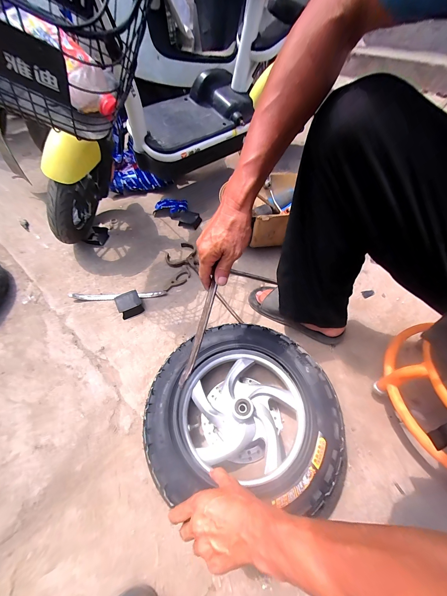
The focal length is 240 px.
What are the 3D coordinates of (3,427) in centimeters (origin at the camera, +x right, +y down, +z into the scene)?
(-49.0, 28.8, 54.1)

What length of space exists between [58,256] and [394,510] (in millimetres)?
1147

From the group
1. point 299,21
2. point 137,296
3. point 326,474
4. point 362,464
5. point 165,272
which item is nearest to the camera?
point 299,21

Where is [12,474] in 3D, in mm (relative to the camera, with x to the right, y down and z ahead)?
(-431, 362, 497)

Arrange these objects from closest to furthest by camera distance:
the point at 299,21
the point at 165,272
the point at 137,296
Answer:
the point at 299,21 < the point at 137,296 < the point at 165,272

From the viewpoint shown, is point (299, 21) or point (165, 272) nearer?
point (299, 21)

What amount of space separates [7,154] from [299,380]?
1285 mm

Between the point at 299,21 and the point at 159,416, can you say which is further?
the point at 159,416

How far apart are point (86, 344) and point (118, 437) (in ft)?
0.852

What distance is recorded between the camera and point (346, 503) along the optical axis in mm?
468

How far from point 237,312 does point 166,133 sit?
2.223 feet

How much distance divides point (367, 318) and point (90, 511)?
2.626 feet

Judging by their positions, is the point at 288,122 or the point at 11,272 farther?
the point at 11,272

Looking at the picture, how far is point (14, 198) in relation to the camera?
3.457ft

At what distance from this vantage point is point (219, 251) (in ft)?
1.208

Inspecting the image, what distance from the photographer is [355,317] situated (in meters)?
0.718

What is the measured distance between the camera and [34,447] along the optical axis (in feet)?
1.719

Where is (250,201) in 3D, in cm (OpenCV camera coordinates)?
(3.8, -13.7, 34.7)

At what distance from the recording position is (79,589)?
0.407m

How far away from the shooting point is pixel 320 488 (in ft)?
1.315

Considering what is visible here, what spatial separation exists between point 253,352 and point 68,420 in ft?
1.470

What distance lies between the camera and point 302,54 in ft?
0.931

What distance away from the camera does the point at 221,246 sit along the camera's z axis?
1.191 ft
